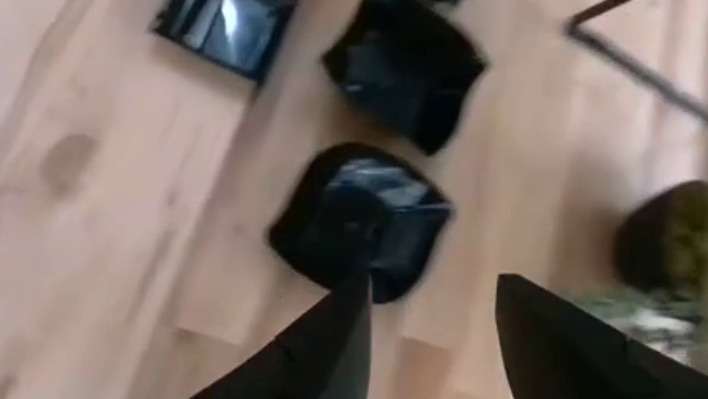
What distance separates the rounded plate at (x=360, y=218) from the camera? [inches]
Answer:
10.9 in, roughly.
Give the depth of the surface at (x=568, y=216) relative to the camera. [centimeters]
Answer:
36.3 cm or so.
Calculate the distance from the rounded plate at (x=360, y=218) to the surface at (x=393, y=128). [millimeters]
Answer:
approx 57 mm
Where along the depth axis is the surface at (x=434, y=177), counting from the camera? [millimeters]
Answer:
Roughly 326 mm from the viewpoint.
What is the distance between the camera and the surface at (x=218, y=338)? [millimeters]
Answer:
It's roughly 263 mm from the lens.
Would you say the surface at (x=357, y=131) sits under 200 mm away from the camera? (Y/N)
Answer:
N
